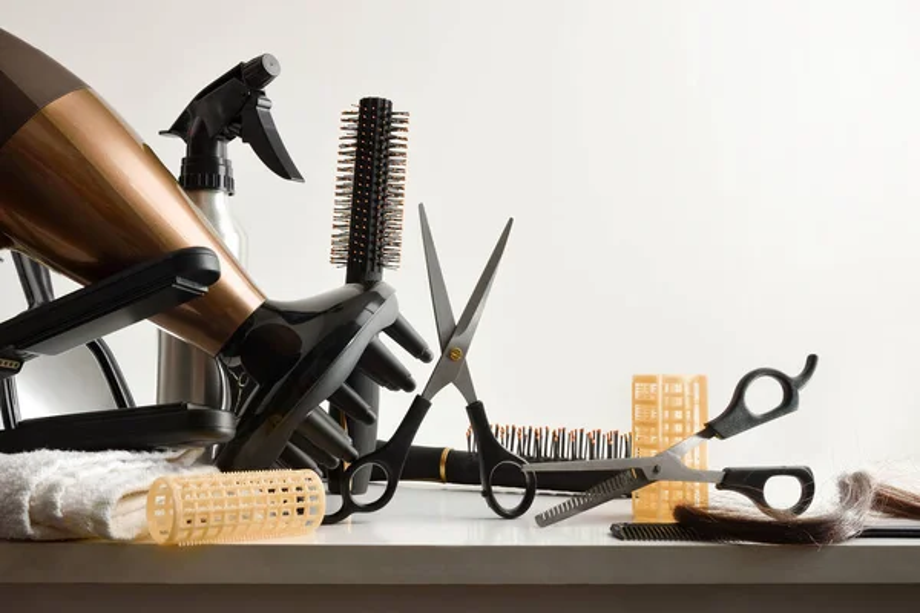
<question>the point at [63, 195] vs the spray bottle near [212, 201], which is further away
Options: the spray bottle near [212, 201] | the point at [63, 195]</question>
<answer>the spray bottle near [212, 201]</answer>
<question>Which is the more distant of the beige plastic hair roller near [235, 506] and the hairdressing scissors near [440, 380]?
Options: the beige plastic hair roller | the hairdressing scissors</question>
<answer>the hairdressing scissors</answer>
<question>How far is the salon tool near [367, 233] from me, looking through this camera?
Options: 51 centimeters | 18 centimeters | 30 centimeters | 86 centimeters</question>
<answer>86 centimeters</answer>
<question>What's the spatial distance between the beige plastic hair roller near [235, 506] and the spray bottle near [212, 201]?
Options: 7 centimeters | 27 centimeters | 14 centimeters | 3 centimeters</question>
<answer>27 centimeters</answer>
<question>From the camera, how far is the spray bottle nozzle near [229, 123]?
Options: 49 centimeters | 87 centimeters | 28 centimeters</question>
<answer>87 centimeters</answer>
<question>What distance is the point at [68, 114] from the camera at?
Options: 103 centimeters | 73 centimeters | 147 centimeters</question>
<answer>73 centimeters</answer>
<question>Let me know the depth of the point at [85, 304].
Options: 70 centimeters | 117 centimeters</question>
<answer>70 centimeters</answer>
